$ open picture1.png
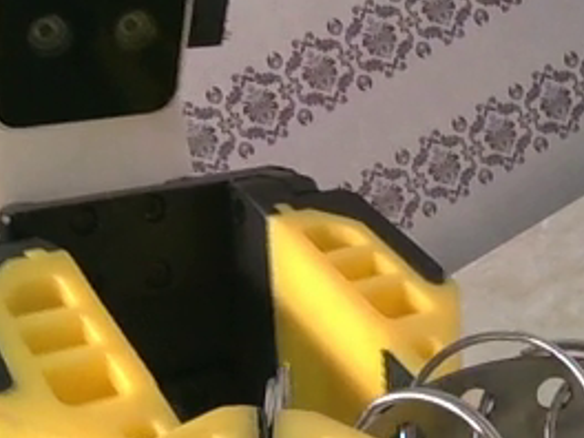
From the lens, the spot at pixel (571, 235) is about seven hundred twenty-four millimetres away.
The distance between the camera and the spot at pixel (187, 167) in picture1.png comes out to two hundred eight millimetres.
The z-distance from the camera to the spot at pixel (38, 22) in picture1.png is one hundred seventy millimetres.
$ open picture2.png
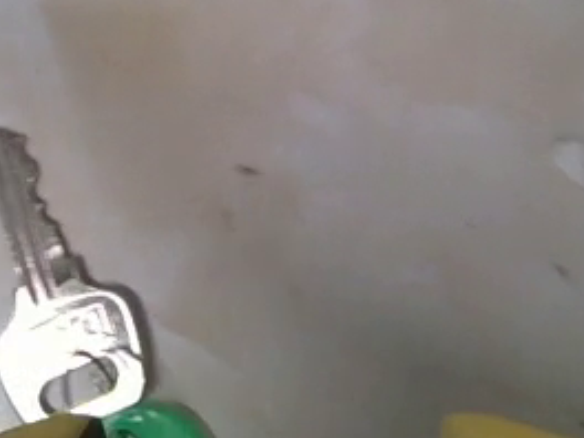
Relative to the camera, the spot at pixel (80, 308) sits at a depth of one hundred forty-two millimetres.
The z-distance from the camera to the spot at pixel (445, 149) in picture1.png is seven hundred ninety-two millimetres.
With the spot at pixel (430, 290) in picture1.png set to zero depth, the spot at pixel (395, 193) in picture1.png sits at six hundred twenty-four millimetres.
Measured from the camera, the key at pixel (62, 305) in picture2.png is one hundred forty-three millimetres away.
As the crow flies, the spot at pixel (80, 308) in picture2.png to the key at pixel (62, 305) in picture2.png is three millimetres.
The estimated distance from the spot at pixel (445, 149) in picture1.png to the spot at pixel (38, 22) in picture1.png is six hundred fifty-one millimetres.
